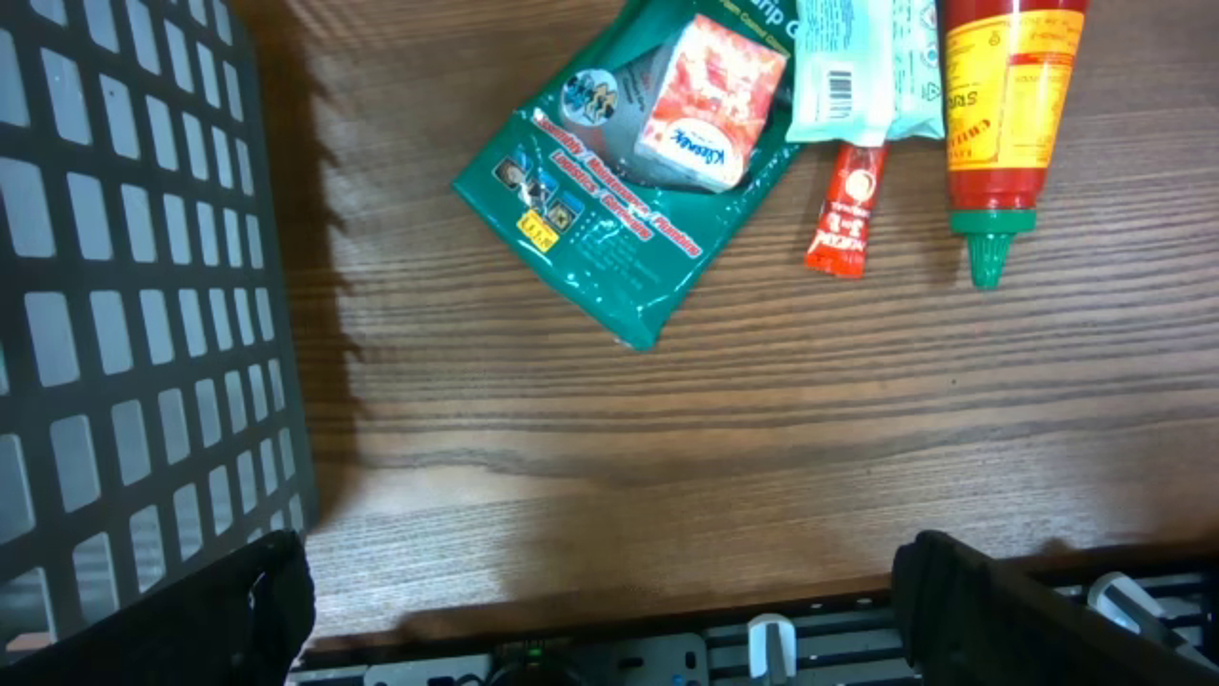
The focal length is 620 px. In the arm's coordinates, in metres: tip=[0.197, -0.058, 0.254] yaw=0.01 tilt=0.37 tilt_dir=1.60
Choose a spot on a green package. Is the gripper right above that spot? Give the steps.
Green package: pixel (623, 172)
Spot straight below the gripper: (612, 363)
Offset right in the picture ≈ 0.005 m
Offset up in the picture ≈ 0.105 m
Picture right, in the arm's axes = (cos(yaw), sin(yaw)) = (cos(0.01), sin(0.01)) = (1.000, 0.010)
Picture up, in the arm's axes = (-sin(yaw), cos(yaw)) = (-0.010, 1.000)
Move = offset right × picture right + offset up × picture up = 0.005 × (1.000, 0.010) + 0.105 × (-0.010, 1.000) = (0.004, 0.105) m
Target = tip + move = (0.197, -0.058) + (0.004, 0.105) = (0.201, 0.047) m
Distance to move = √(0.004² + 0.105²) = 0.105 m
Lined up (within 0.02 m)? 0.105 ≥ 0.02, so no
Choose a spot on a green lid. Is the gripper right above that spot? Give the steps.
Green lid: pixel (987, 227)
Spot straight below the gripper: (612, 363)
Offset right in the picture ≈ 0.197 m
Offset up in the picture ≈ 0.078 m
Picture right, in the arm's axes = (cos(yaw), sin(yaw)) = (cos(0.01), sin(0.01)) = (1.000, 0.010)
Picture up, in the arm's axes = (-sin(yaw), cos(yaw)) = (-0.010, 1.000)
Move = offset right × picture right + offset up × picture up = 0.197 × (1.000, 0.010) + 0.078 × (-0.010, 1.000) = (0.196, 0.080) m
Target = tip + move = (0.197, -0.058) + (0.196, 0.080) = (0.393, 0.022) m
Distance to move = √(0.196² + 0.080²) = 0.212 m
Lined up (within 0.02 m)? 0.212 ≥ 0.02, so no
